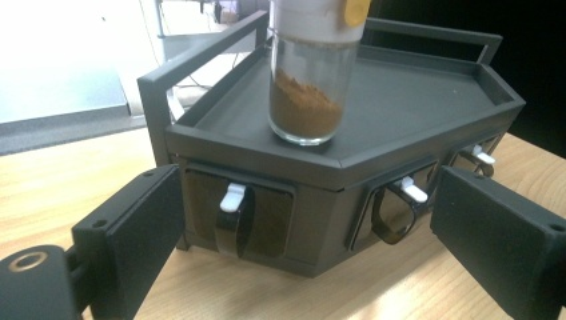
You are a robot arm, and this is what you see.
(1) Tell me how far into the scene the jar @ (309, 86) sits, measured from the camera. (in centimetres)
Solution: 18.6 centimetres from the camera.
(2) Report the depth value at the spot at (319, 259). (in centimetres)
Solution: 23.0 centimetres.
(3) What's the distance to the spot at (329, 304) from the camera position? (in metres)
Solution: The spot at (329, 304) sits about 0.224 metres away.
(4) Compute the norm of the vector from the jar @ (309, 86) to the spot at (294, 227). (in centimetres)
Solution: Around 10.1 centimetres, point to point.
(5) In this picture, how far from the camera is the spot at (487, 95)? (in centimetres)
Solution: Its depth is about 33.7 centimetres.
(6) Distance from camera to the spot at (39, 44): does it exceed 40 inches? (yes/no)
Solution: Yes
